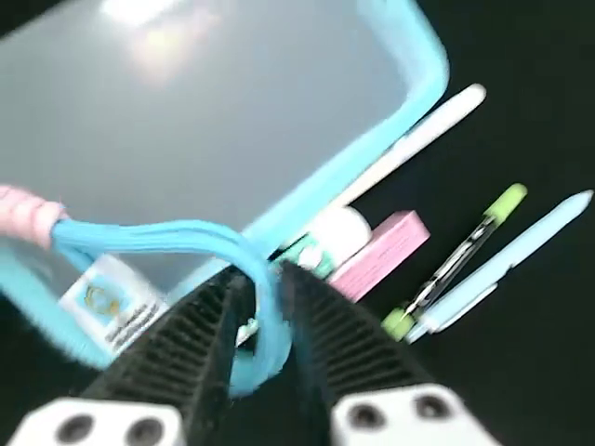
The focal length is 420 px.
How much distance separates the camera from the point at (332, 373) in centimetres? 8.9 centimeters
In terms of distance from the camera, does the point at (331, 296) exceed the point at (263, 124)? No
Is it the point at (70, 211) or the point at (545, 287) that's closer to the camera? The point at (70, 211)
